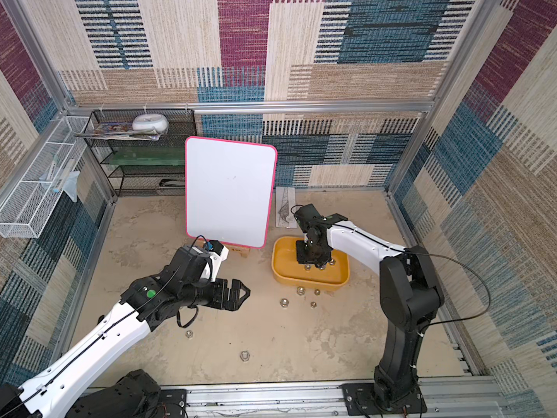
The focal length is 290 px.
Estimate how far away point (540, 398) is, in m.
0.667
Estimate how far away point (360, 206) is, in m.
1.192
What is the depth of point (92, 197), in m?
1.134
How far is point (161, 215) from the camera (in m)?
1.155
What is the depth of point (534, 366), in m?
0.675
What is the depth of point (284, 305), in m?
0.915
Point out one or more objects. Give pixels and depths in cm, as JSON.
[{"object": "magazine on shelf", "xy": [115, 131], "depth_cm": 93.3}, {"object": "black wire shelf rack", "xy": [142, 151], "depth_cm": 108.4}, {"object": "white round device", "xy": [155, 122], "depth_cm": 90.3}, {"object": "aluminium front rail", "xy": [478, 410], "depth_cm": 73.9}]
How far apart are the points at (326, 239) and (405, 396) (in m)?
0.412
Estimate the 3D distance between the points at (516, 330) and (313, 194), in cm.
72.9
